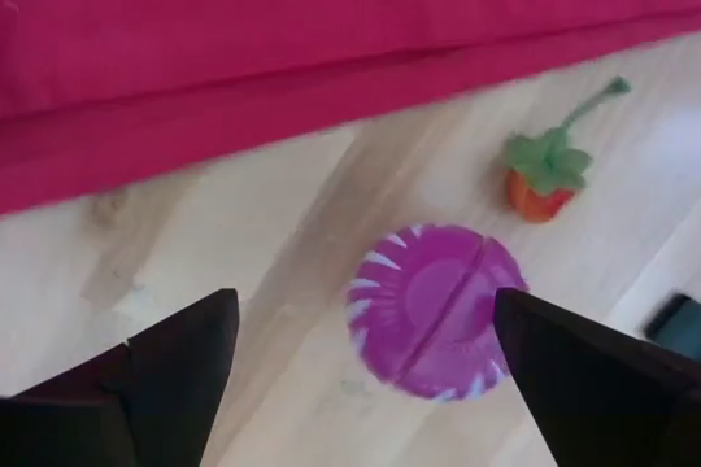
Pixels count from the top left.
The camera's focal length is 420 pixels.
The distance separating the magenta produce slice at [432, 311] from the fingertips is 0.019 m.
